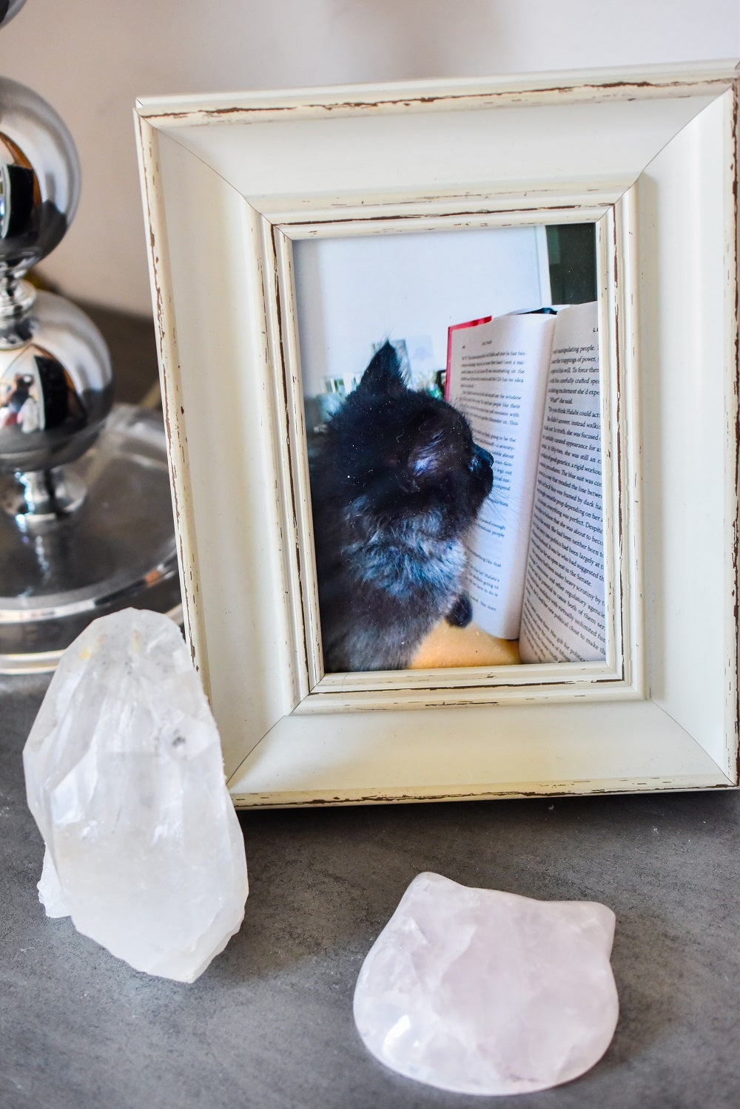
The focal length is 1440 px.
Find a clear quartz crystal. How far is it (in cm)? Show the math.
Location: (137, 798)
Opposite edges: (103, 619), (166, 975)
Apparent span = √((166 - 103)² + (975 - 619)²) = 362 px
Real span ≈ 10.1 cm
Distance from the camera = focal length · real span / apparent span = 1440 · 10.1 / 362 = 40.2 cm
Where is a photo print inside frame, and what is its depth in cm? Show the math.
Location: (453, 447)
Opposite edges: (446, 234), (462, 663)
Apparent span = √((462 - 446)² + (663 - 234)²) = 429 px
Real span ≈ 13.7 cm
Distance from the camera = focal length · real span / apparent span = 1440 · 13.7 / 429 = 46.0 cm
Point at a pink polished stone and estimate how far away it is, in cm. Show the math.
Location: (489, 989)
Opposite edges: (357, 987), (616, 989)
Apparent span = √((616 - 357)² + (989 - 987)²) = 259 px
Real span ≈ 7.0 cm
Distance from the camera = focal length · real span / apparent span = 1440 · 7.0 / 259 = 38.9 cm
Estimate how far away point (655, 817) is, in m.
0.464
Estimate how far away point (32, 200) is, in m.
0.537
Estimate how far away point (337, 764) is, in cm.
46.6
